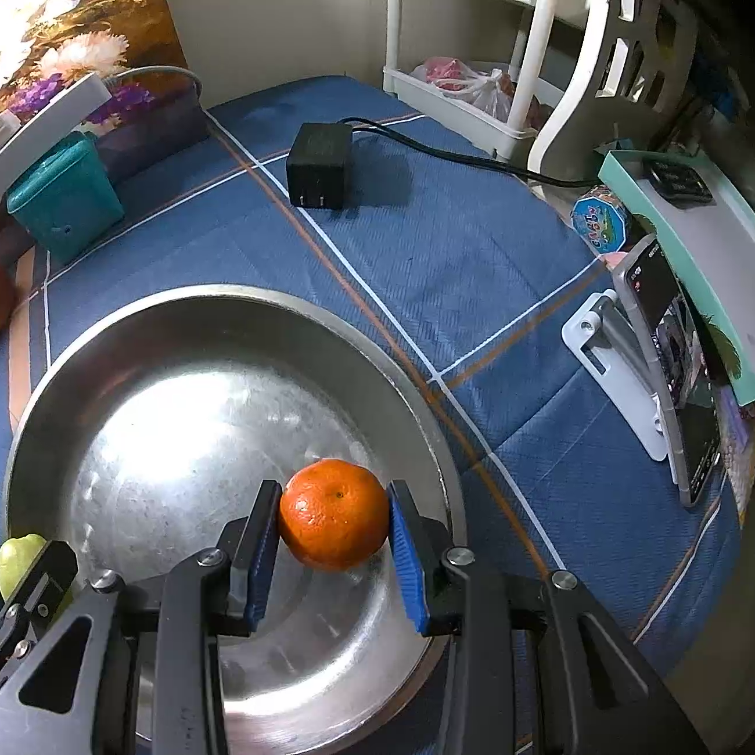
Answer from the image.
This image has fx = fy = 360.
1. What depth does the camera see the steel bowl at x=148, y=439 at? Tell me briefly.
Around 7in.
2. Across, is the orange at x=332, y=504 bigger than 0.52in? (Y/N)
Y
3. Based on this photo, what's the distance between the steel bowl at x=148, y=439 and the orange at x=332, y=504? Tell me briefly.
Around 5in, point to point.
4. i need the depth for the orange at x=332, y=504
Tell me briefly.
About 4in from the camera.
